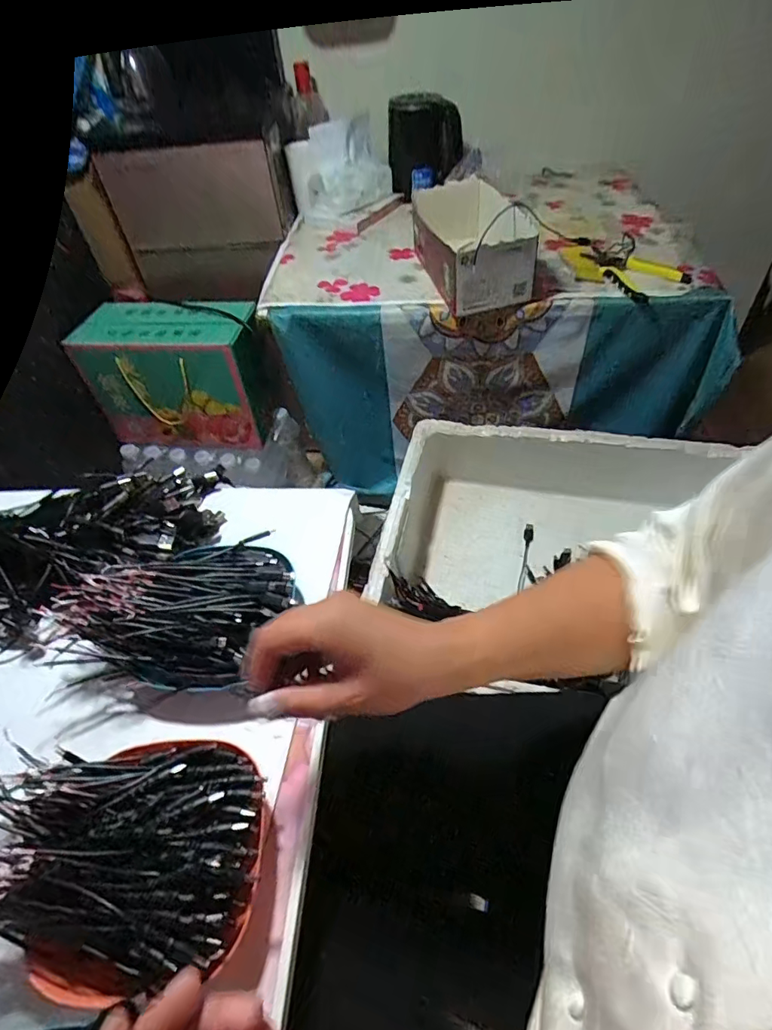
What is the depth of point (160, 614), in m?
0.419
